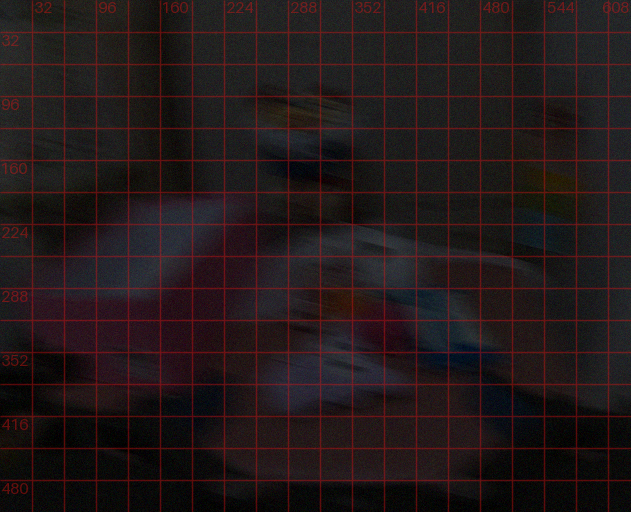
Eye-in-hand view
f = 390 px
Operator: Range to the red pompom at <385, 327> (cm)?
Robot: 36.5
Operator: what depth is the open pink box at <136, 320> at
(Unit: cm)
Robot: 30.8
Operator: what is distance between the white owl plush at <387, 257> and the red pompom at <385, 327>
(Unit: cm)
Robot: 10.0
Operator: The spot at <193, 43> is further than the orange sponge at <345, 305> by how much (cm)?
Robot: 66.5
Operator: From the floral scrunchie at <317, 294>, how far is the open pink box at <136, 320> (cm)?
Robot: 19.3
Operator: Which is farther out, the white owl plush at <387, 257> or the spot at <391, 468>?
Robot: white owl plush at <387, 257>
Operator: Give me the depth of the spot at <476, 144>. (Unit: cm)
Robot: 111.7
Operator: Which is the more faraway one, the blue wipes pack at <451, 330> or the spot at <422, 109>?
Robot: spot at <422, 109>
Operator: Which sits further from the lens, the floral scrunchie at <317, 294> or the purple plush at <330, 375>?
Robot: floral scrunchie
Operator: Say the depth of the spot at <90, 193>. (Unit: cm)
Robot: 113.1
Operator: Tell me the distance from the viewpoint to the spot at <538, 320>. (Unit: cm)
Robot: 39.8
